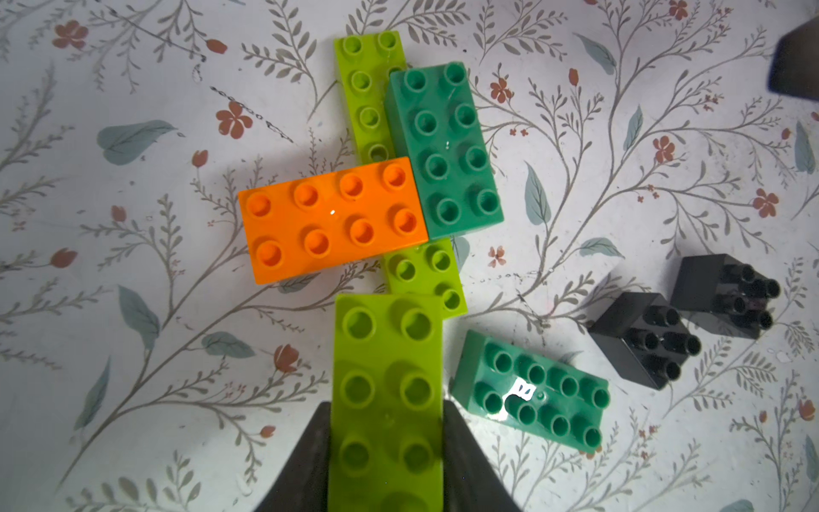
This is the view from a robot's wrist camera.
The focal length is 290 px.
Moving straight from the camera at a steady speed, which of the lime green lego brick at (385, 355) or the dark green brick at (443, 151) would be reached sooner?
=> The lime green lego brick.
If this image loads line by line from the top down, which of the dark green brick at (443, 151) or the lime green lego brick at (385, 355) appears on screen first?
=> The dark green brick.
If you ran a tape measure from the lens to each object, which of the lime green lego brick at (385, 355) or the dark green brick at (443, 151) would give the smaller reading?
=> The lime green lego brick.
